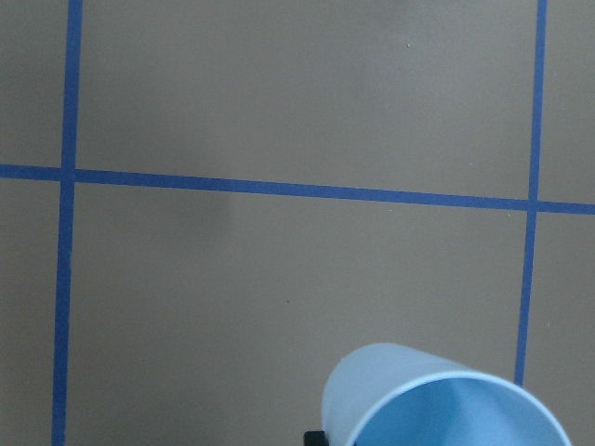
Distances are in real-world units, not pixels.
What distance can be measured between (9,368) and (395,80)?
38.5cm

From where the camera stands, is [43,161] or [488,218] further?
[488,218]

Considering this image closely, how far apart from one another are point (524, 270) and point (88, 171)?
1.280ft

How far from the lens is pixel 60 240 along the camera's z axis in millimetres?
345

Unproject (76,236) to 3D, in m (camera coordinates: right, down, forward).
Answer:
(-0.200, 0.010, 0.347)

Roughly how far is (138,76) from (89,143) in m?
0.06

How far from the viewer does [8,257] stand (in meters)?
0.34

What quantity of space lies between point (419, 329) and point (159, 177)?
25.9cm

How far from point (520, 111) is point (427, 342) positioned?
9.14 inches

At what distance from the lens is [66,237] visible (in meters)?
0.35

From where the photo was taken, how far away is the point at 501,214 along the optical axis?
0.43m

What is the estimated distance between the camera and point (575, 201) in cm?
44.3

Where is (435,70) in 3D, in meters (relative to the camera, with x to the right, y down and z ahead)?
(0.088, -0.137, 0.406)

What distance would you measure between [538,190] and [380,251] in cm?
16.7

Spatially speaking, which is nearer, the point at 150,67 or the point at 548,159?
the point at 150,67

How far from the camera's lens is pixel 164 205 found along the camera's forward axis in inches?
14.19

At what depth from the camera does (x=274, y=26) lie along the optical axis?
1.225 ft

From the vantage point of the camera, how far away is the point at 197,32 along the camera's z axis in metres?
0.36

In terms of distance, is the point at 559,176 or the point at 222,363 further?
the point at 559,176

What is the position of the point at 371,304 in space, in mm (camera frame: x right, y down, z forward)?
(30, 72, 402)

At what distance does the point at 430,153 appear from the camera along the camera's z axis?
0.41m
